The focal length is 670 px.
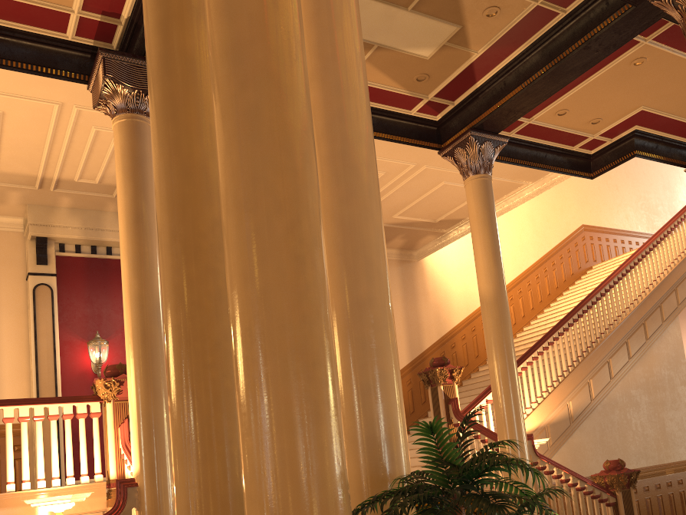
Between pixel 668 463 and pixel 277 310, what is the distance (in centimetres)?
1108

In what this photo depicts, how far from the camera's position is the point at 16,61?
6.69m

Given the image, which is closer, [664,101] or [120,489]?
[120,489]

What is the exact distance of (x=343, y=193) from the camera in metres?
3.50

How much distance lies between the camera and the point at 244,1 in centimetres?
249

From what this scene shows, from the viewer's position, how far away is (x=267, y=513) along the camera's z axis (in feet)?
6.51

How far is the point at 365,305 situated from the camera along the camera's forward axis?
3317 millimetres

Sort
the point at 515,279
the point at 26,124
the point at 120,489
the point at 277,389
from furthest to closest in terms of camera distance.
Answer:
the point at 515,279
the point at 26,124
the point at 120,489
the point at 277,389

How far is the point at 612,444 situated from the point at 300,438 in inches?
386

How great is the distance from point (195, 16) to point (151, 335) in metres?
3.32

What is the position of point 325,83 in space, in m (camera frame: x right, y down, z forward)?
(-0.10, -0.89, 3.69)

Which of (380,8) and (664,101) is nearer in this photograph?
(380,8)

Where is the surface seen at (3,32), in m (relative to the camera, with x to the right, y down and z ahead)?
(-3.05, -1.96, 6.60)

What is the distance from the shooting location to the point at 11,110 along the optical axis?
807cm

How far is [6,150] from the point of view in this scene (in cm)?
887

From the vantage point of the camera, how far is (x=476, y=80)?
817 cm

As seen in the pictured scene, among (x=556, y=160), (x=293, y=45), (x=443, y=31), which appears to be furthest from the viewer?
(x=556, y=160)

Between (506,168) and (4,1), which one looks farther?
(506,168)

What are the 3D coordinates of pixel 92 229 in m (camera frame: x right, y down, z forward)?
(-3.84, -0.38, 10.70)

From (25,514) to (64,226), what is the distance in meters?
5.33

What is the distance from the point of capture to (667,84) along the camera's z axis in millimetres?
8661

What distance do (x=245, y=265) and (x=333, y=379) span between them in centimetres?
47

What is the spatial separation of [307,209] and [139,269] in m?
4.18
